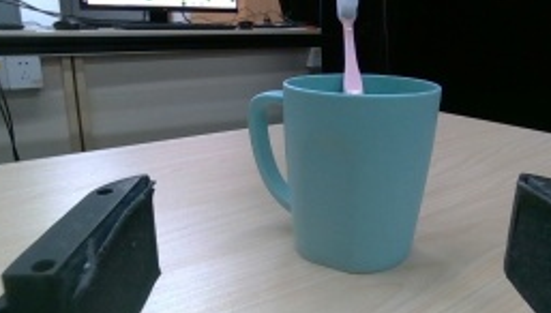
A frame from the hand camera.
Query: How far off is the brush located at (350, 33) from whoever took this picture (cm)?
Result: Roughly 30.7 centimeters.
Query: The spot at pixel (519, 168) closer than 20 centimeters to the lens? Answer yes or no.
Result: No.
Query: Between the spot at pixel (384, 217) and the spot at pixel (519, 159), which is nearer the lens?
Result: Pretty sure it's the spot at pixel (384, 217).
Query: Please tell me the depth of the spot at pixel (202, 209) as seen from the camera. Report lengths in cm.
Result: The camera is 34.7 centimeters from the spot at pixel (202, 209).
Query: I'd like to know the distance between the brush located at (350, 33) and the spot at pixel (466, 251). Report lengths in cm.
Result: I get 15.7 centimeters.
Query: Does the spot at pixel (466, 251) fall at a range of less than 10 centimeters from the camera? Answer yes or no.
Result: No.
